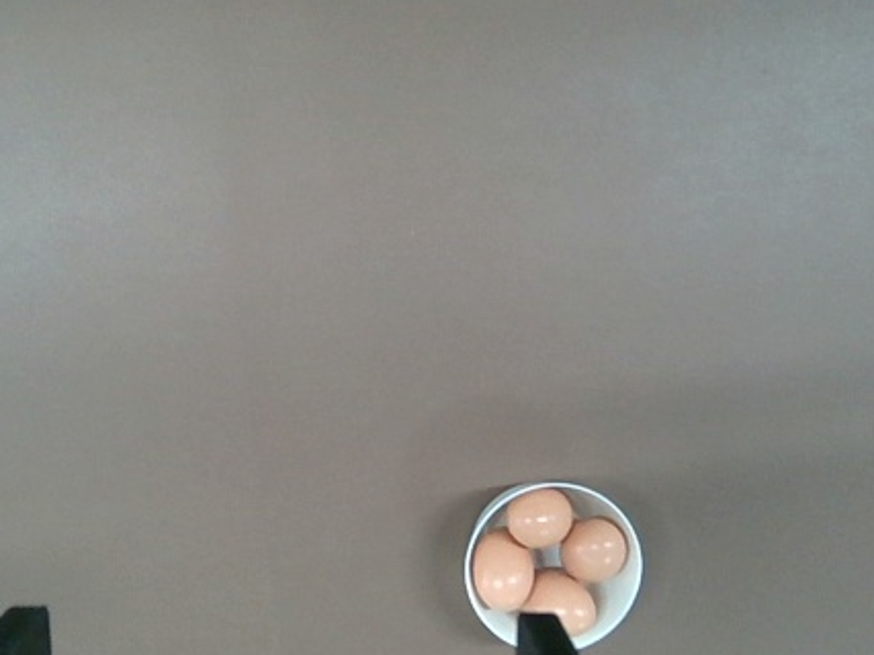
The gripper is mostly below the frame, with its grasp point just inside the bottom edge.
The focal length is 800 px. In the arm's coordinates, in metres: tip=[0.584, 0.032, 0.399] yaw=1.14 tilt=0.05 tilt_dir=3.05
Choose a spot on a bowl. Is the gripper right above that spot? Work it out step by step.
Bowl: at (613, 594)
Spot straight below the gripper: (331, 387)
Gap right in the picture ~ 0.190 m
Gap up in the picture ~ -0.140 m
Picture right, in the arm's axes = (cos(yaw), sin(yaw)) = (cos(1.14), sin(1.14)) = (0.418, 0.909)
Picture up, in the arm's axes = (-sin(yaw), cos(yaw)) = (-0.909, 0.418)
Move = gap right * picture right + gap up * picture up = 0.190 * (0.418, 0.909) + (-0.140) * (-0.909, 0.418) = (0.207, 0.114) m
Target = tip + move = (0.584, 0.032) + (0.207, 0.114) = (0.791, 0.146) m
Length of the move = sqrt(0.207**2 + 0.114**2) = 0.236 m
Lined up (within 0.02 m)? 0.236 >= 0.02, so no
